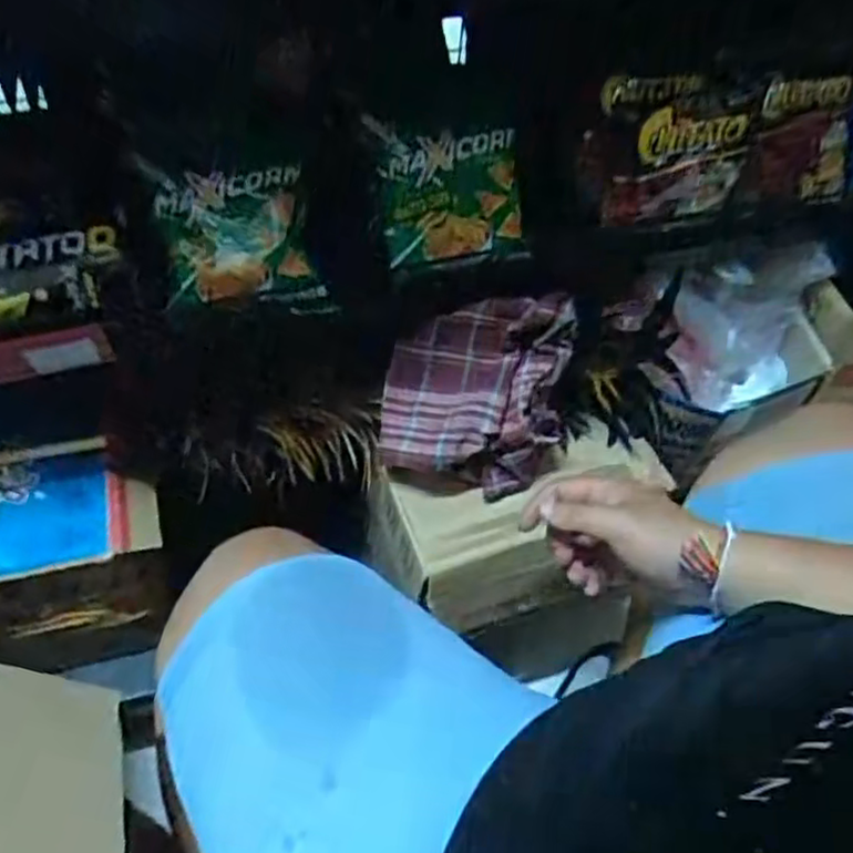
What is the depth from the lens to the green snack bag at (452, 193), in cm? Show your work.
Edges: (379, 195), (519, 195)
Real size parallel to the image plane: about 11.0 cm
Size in the image = 519 - 379 = 140 px
Focal length: about 760 px
Depth = focal length * real size / size in the image = 760 * 11.0 / 140 = 59.7 cm
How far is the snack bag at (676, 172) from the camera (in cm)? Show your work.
Edges: (613, 162), (744, 162)
Real size parallel to the image plane: about 10.3 cm
Size in the image = 744 - 613 = 131 px
Depth = focal length * real size / size in the image = 760 * 10.3 / 131 = 59.8 cm
